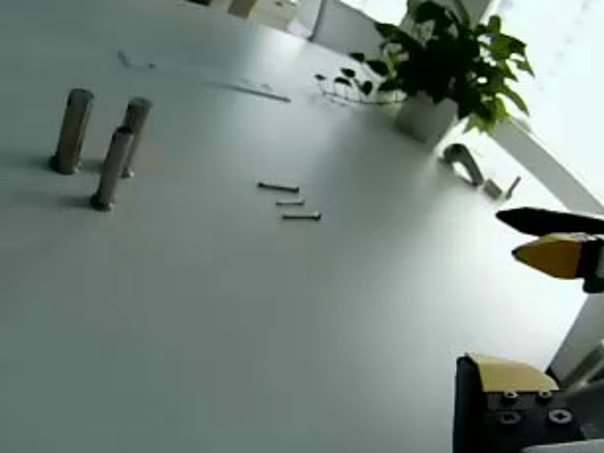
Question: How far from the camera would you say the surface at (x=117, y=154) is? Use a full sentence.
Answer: From where the picture was taken, the surface at (x=117, y=154) is about 28.4 cm away.

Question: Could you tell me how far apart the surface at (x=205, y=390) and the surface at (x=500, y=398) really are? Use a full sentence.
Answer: The surface at (x=500, y=398) lies at a distance from the surface at (x=205, y=390) of about 18.3 cm.

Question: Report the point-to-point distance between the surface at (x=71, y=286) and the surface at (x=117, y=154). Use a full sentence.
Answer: The distance from the surface at (x=71, y=286) to the surface at (x=117, y=154) is 10.8 cm.

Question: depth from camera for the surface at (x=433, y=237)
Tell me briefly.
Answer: The surface at (x=433, y=237) is at a depth of 55.3 cm.

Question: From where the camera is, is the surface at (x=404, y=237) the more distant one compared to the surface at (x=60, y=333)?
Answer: yes

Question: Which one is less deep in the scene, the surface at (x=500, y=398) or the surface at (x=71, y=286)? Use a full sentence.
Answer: Comparing the surface at (x=500, y=398) with the surface at (x=71, y=286), the nearer to the camera is the surface at (x=500, y=398).

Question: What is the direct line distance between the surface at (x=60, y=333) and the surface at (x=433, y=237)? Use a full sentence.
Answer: The surface at (x=433, y=237) lies at a distance from the surface at (x=60, y=333) of about 47.4 cm.

